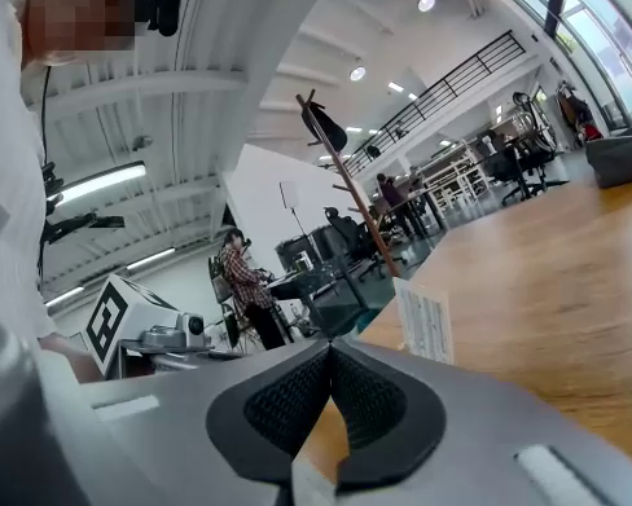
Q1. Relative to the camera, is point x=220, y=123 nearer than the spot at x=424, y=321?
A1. no

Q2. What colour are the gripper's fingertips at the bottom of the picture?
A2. The gripper's fingertips are black.

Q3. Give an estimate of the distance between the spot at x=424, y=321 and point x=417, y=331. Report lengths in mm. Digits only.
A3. 24

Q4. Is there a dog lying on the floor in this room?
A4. No, no dog in view.

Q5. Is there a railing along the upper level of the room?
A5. Yes, a dark railing.

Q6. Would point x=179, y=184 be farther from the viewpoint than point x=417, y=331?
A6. yes

